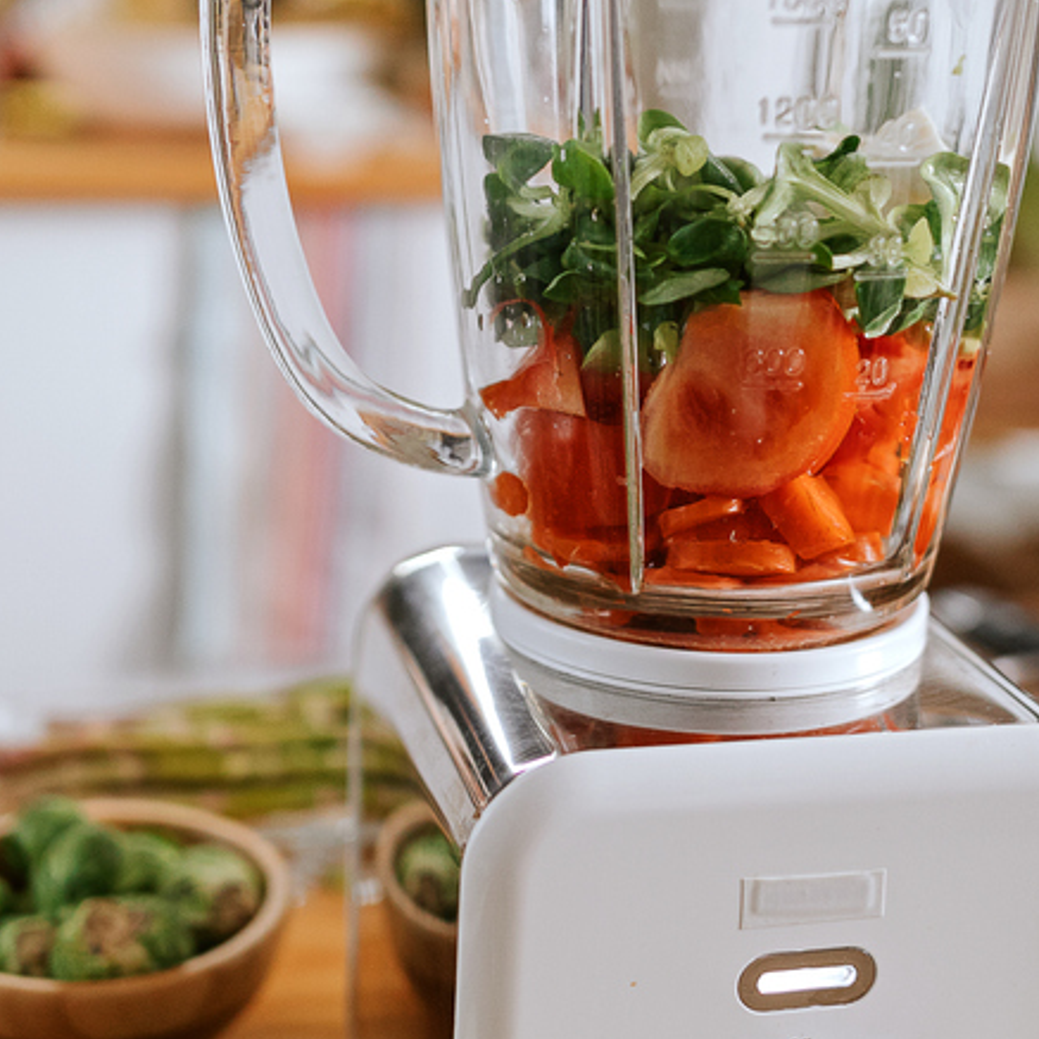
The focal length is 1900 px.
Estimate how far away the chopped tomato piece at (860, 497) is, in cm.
64.8
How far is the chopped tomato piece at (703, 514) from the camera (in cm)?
63.4
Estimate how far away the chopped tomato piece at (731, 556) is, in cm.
63.6
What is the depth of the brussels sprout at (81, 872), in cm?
78.8
